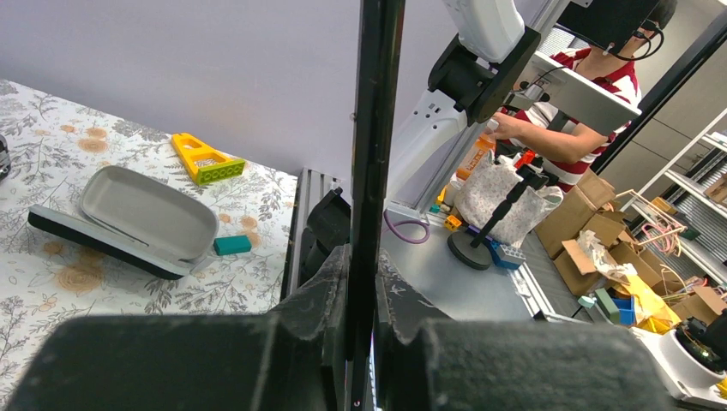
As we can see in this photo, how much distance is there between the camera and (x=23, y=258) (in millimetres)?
414

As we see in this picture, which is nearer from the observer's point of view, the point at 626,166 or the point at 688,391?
the point at 688,391

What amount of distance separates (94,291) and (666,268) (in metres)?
3.83

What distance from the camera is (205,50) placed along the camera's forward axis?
26.13 inches

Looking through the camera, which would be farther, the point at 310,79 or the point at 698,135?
the point at 698,135

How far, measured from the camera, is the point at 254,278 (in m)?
0.53

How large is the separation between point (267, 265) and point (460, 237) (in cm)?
46.6

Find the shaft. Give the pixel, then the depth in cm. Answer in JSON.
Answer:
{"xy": [375, 128], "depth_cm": 8.5}

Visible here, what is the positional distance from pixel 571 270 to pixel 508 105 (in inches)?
92.38

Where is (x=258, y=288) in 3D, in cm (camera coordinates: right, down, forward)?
(-15.2, 11.2, 52.3)

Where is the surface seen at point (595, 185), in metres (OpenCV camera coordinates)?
(1.827, -0.191, 2.903)

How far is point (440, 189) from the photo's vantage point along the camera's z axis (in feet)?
2.82

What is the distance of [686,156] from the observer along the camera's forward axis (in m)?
3.82

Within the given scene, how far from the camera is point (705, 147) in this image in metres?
3.70

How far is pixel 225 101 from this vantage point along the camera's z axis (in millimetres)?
720

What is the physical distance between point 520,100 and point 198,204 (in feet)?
2.60

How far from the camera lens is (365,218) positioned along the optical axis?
0.322 feet
